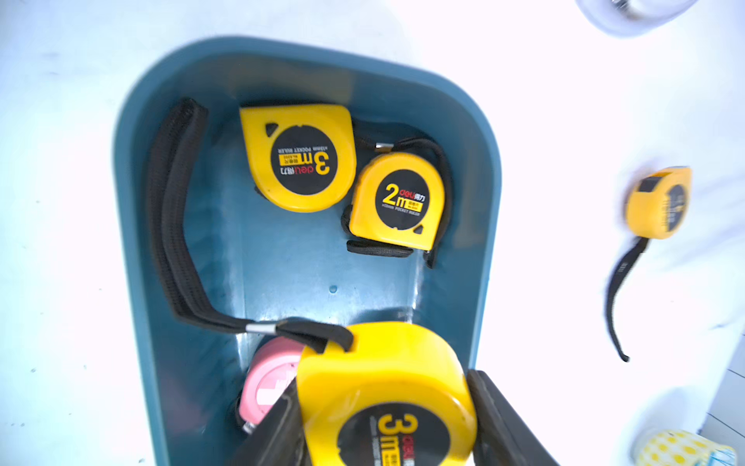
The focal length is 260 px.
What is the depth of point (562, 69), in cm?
20.1
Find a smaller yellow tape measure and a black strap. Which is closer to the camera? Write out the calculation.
Smaller yellow tape measure: at (298, 138), depth ≈ 13.7 cm
Black strap: at (627, 261), depth ≈ 26.6 cm
Depths: 13.7 < 26.6
Answer: smaller yellow tape measure
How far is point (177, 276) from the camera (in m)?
0.105
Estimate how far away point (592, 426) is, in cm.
32.4
